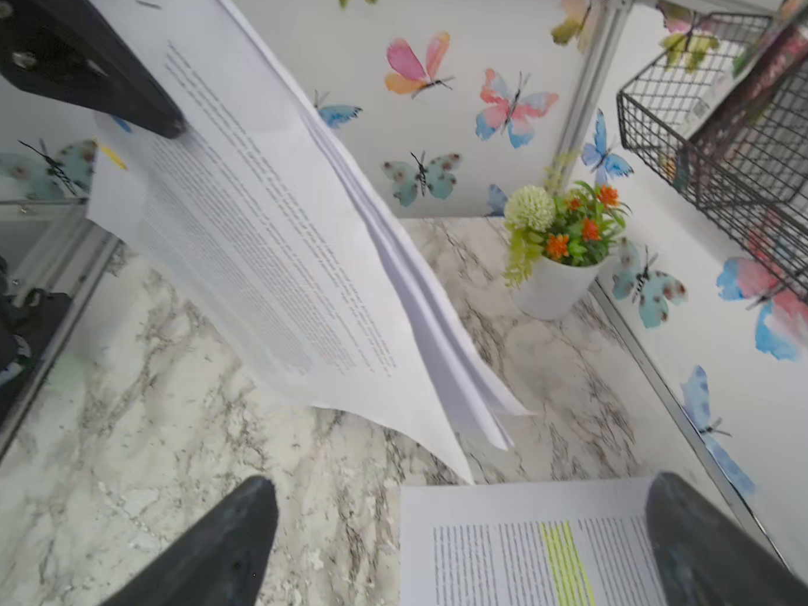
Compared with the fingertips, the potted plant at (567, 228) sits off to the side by 6 in right.
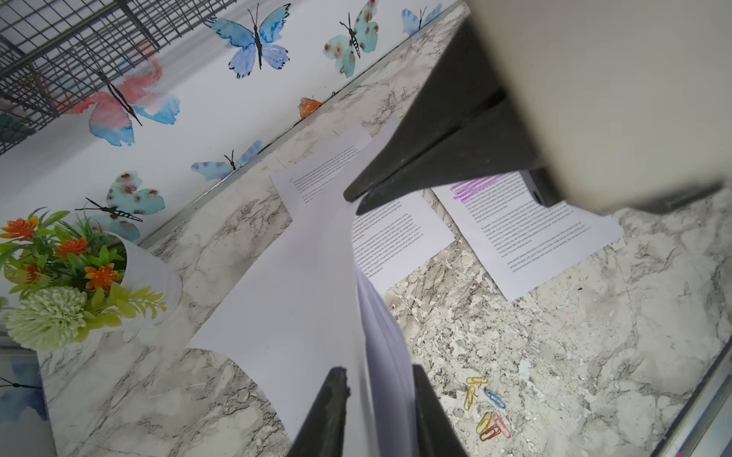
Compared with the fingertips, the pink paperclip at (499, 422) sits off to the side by 6 in right.
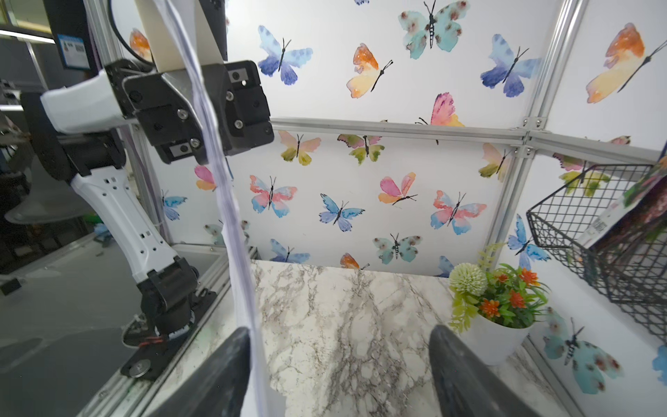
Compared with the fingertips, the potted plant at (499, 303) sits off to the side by 11 in right.
